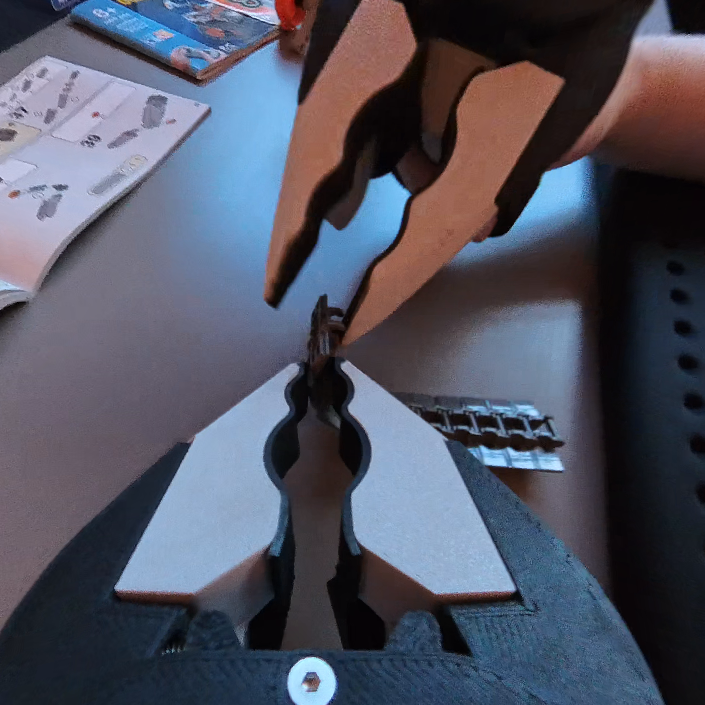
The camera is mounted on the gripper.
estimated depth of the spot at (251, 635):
5 in
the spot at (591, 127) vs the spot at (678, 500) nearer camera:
the spot at (678, 500)
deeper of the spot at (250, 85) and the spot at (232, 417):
the spot at (250, 85)
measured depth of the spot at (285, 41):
14 in
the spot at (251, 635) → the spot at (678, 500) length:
7 in
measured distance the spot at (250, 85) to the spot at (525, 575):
14 in
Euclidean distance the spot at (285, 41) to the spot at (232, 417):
15 in
